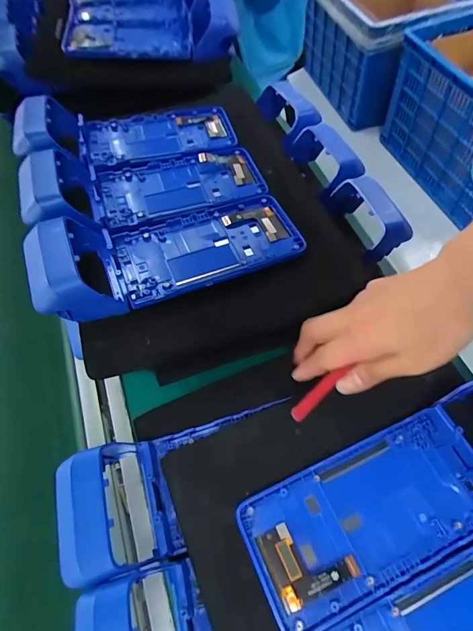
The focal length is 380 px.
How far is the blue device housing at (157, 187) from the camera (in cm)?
37.4
